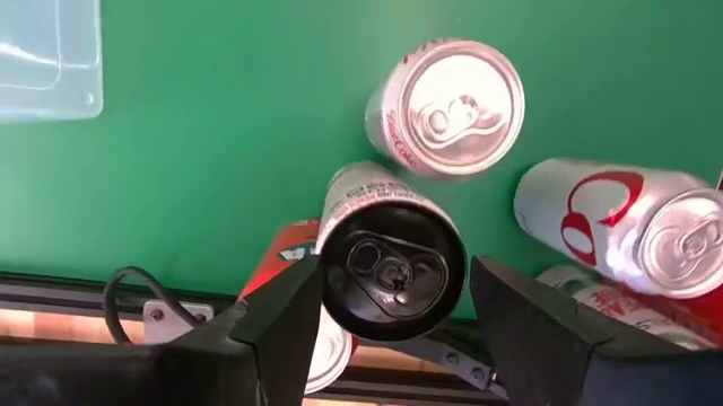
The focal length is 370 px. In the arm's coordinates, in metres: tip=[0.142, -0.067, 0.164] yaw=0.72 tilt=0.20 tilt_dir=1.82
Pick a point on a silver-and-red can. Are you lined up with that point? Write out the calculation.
Silver-and-red can: at (392, 259)
Where the gripper would land: (389, 252)
Error right in the picture ≈ 0.002 m
Error up in the picture ≈ -0.003 m
Picture right, in the arm's axes = (cos(yaw), sin(yaw)) = (cos(0.72), sin(0.72)) = (0.752, 0.659)
Picture up, in the arm's axes = (-sin(yaw), cos(yaw)) = (-0.659, 0.752)
Move = error right · picture right + error up · picture up = 0.002 · (0.752, 0.659) + (-0.003) · (-0.659, 0.752) = (0.003, -0.001) m
Target = tip + move = (0.142, -0.067) + (0.003, -0.001) = (0.145, -0.068) m
Length of the move = √(0.003² + (-0.001)²) = 0.003 m
Lined up (within 0.02 m)? 0.003 < 0.02, so yes
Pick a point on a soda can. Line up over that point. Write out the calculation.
Soda can: at (445, 107)
Where the gripper would land: (389, 252)
Error right in the picture ≈ 0.028 m
Error up in the picture ≈ 0.052 m
Picture right, in the arm's axes = (cos(yaw), sin(yaw)) = (cos(0.72), sin(0.72)) = (0.752, 0.659)
Picture up, in the arm's axes = (-sin(yaw), cos(yaw)) = (-0.659, 0.752)
Move = error right · picture right + error up · picture up = 0.028 · (0.752, 0.659) + 0.052 · (-0.659, 0.752) = (-0.013, 0.058) m
Target = tip + move = (0.142, -0.067) + (-0.013, 0.058) = (0.129, -0.009) m
Length of the move = √((-0.013)² + 0.058²) = 0.059 m
Lined up before the move (within 0.02 m)? 0.059 ≥ 0.02, so no
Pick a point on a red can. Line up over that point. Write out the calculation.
Red can: at (292, 246)
Where the gripper would land: (389, 252)
Error right in the picture ≈ -0.045 m
Error up in the picture ≈ -0.026 m
Picture right, in the arm's axes = (cos(yaw), sin(yaw)) = (cos(0.72), sin(0.72)) = (0.752, 0.659)
Picture up, in the arm's axes = (-sin(yaw), cos(yaw)) = (-0.659, 0.752)
Move = error right · picture right + error up · picture up = -0.045 · (0.752, 0.659) + (-0.026) · (-0.659, 0.752) = (-0.017, -0.049) m
Target = tip + move = (0.142, -0.067) + (-0.017, -0.049) = (0.125, -0.116) m
Length of the move = √((-0.017)² + (-0.049)²) = 0.052 m
Lined up before the move (within 0.02 m)? 0.052 ≥ 0.02, so no
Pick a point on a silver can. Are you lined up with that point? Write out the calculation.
Silver can: at (578, 283)
Where the gripper would land: (389, 252)
Error right in the picture ≈ 0.164 m
Error up in the picture ≈ -0.067 m
Picture right, in the arm's axes = (cos(yaw), sin(yaw)) = (cos(0.72), sin(0.72)) = (0.752, 0.659)
Picture up, in the arm's axes = (-sin(yaw), cos(yaw)) = (-0.659, 0.752)
Move = error right · picture right + error up · picture up = 0.164 · (0.752, 0.659) + (-0.067) · (-0.659, 0.752) = (0.167, 0.058) m
Target = tip + move = (0.142, -0.067) + (0.167, 0.058) = (0.309, -0.009) m
Length of the move = √(0.167² + 0.058²) = 0.177 m
Lined up (within 0.02 m)? 0.177 ≥ 0.02, so no
